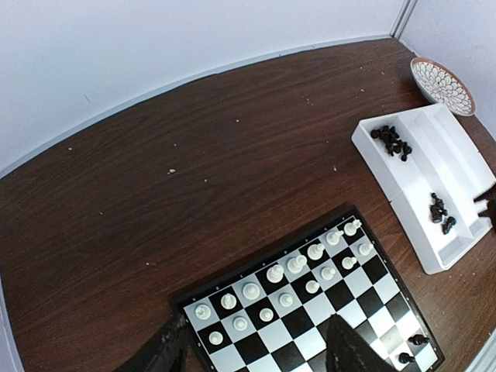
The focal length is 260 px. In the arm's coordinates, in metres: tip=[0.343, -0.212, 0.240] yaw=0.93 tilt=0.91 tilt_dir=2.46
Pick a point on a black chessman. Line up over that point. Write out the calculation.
Black chessman: pixel (405, 358)
Going straight down, the gripper lands at: (245, 323)
Gap right in the image ~ 0.211 m
Gap up in the image ~ -0.067 m
Image right, in the arm's axes = (cos(yaw), sin(yaw)) = (cos(0.93), sin(0.93)) = (0.598, 0.802)
Image up, in the arm's axes = (-sin(yaw), cos(yaw)) = (-0.802, 0.598)
Move = gap right * image right + gap up * image up = 0.211 * (0.598, 0.802) + (-0.067) * (-0.802, 0.598) = (0.180, 0.129) m
New position = tip + move = (0.343, -0.212) + (0.180, 0.129) = (0.523, -0.083) m
Length of the move = sqrt(0.180**2 + 0.129**2) = 0.221 m
Lined up already (within 0.02 m)? 0.221 >= 0.02, so no
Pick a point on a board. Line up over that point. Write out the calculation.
Board: pixel (369, 294)
Going straight down, the gripper lands at: (245, 323)
Gap right in the image ~ 0.159 m
Gap up in the image ~ 0.029 m
Image right, in the arm's axes = (cos(yaw), sin(yaw)) = (cos(0.93), sin(0.93)) = (0.598, 0.802)
Image up, in the arm's axes = (-sin(yaw), cos(yaw)) = (-0.802, 0.598)
Move = gap right * image right + gap up * image up = 0.159 * (0.598, 0.802) + 0.029 * (-0.802, 0.598) = (0.072, 0.145) m
New position = tip + move = (0.343, -0.212) + (0.072, 0.145) = (0.415, -0.067) m
Length of the move = sqrt(0.072**2 + 0.145**2) = 0.162 m
Lined up already (within 0.02 m)? 0.162 >= 0.02, so no
